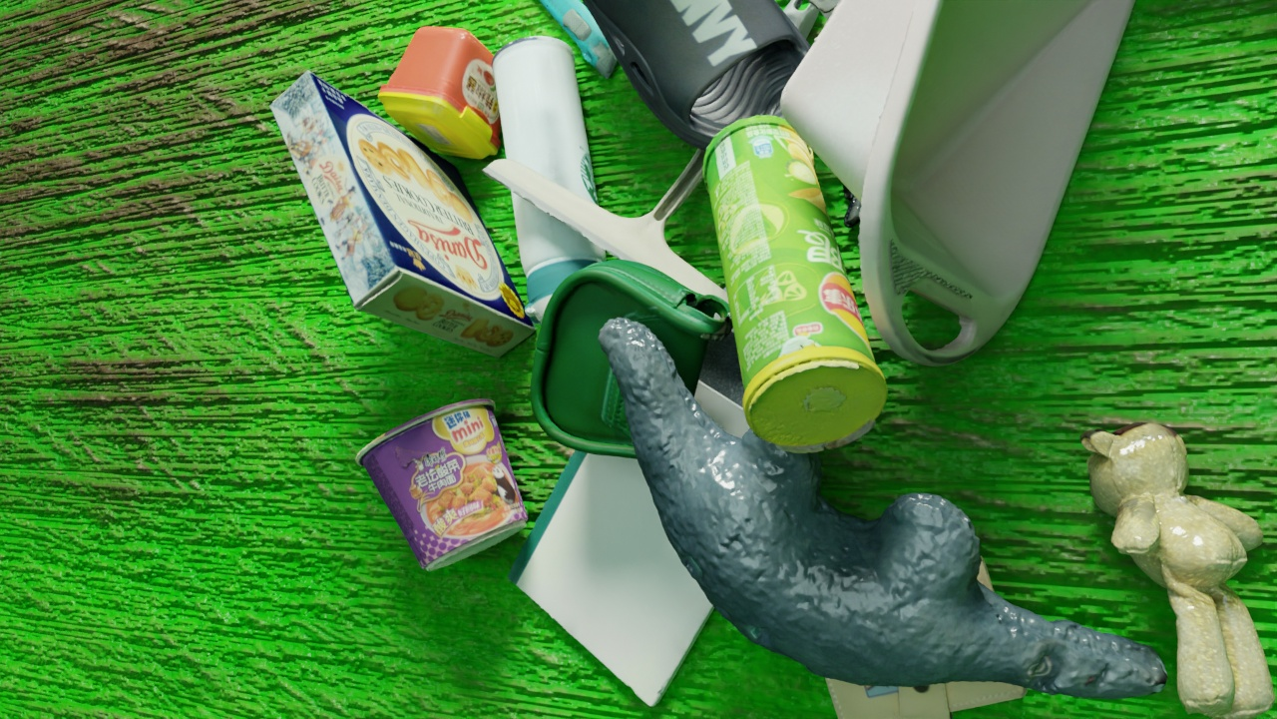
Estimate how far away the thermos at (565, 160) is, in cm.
70.1
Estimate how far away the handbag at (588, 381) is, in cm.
59.9
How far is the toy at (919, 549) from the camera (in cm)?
52.4
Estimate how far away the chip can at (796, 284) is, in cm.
52.5
